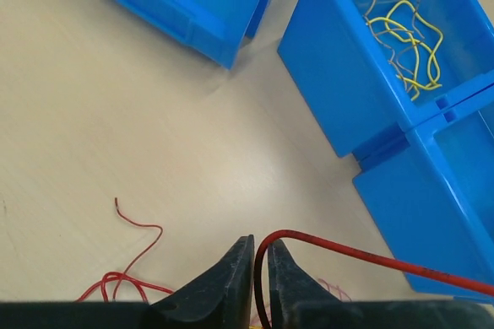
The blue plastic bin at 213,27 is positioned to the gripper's left.
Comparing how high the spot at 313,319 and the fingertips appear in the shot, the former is lower.
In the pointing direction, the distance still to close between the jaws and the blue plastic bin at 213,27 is 18.5 centimetres.
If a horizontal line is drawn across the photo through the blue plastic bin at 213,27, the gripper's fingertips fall below it.
